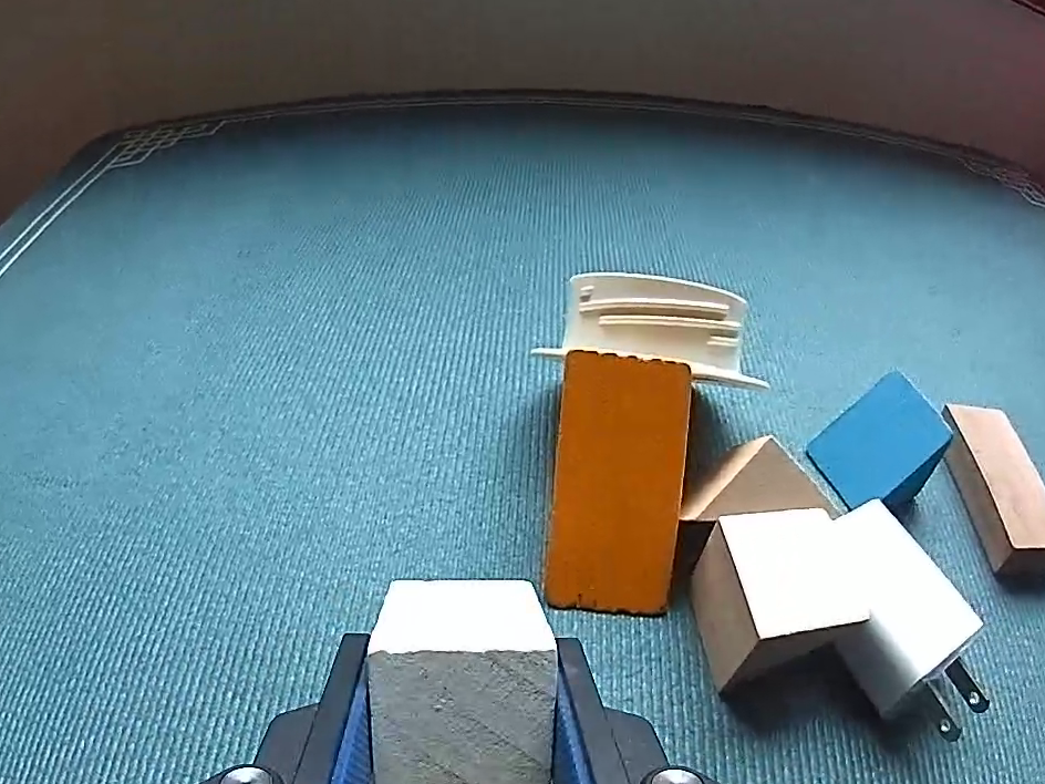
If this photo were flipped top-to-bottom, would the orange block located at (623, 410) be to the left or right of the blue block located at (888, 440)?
left

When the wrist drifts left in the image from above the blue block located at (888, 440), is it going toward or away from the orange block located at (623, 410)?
toward

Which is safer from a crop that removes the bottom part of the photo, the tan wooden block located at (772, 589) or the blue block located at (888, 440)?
the blue block

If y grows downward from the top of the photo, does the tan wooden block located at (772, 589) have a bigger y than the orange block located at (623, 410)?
yes

